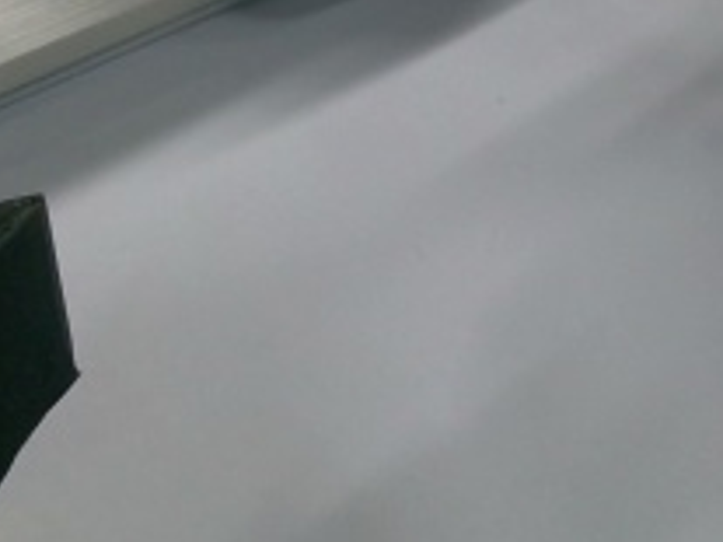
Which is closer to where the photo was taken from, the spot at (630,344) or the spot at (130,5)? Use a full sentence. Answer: In the depth comparison of the spot at (630,344) and the spot at (130,5), the closer one is the spot at (630,344).
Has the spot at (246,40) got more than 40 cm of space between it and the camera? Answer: no
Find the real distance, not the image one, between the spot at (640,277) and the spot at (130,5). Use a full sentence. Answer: The segment joining the spot at (640,277) and the spot at (130,5) has a length of 17.2 cm.
